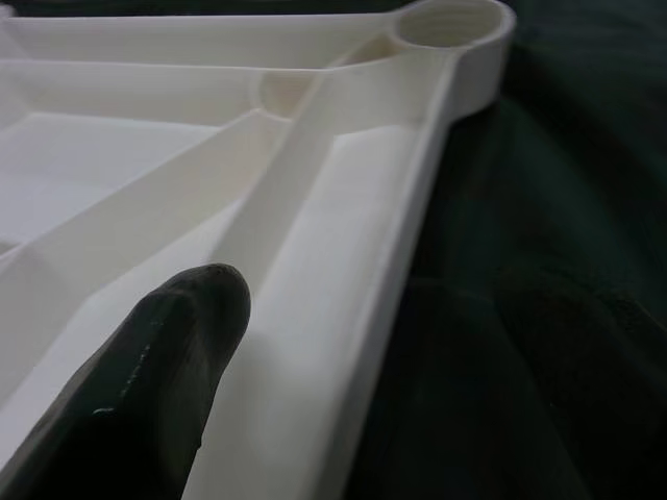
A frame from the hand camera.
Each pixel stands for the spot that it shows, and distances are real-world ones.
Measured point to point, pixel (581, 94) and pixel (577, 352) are 19.7 centimeters apart.
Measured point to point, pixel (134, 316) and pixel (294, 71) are 14.8 centimeters apart.
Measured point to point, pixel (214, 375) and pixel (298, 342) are 4.9 centimeters apart.
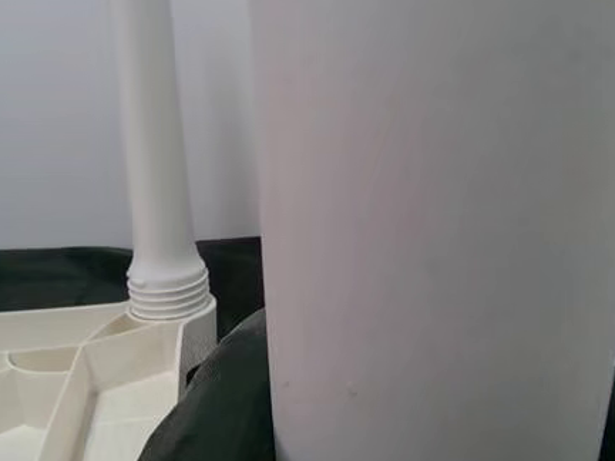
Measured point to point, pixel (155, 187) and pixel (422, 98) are 40.8 centimeters apart.
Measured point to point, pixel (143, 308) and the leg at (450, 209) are 41.7 centimeters apart.
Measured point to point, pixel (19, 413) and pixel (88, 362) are 5.1 centimeters apart.
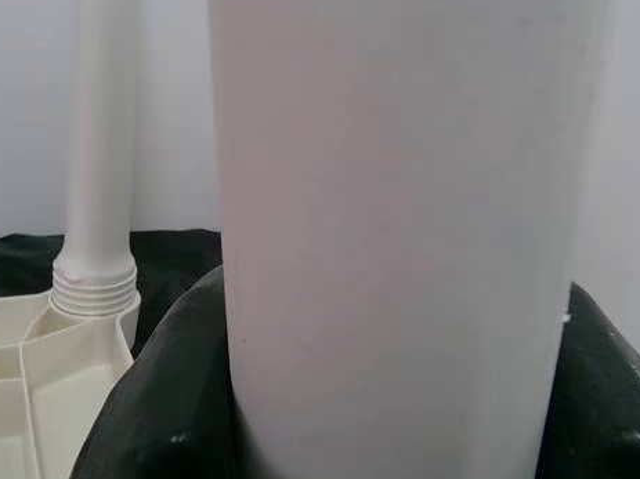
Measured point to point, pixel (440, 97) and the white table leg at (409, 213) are 1.2 centimeters apart.
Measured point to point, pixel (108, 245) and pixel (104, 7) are 17.4 centimeters apart.
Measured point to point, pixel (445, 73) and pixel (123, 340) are 39.7 centimeters apart.
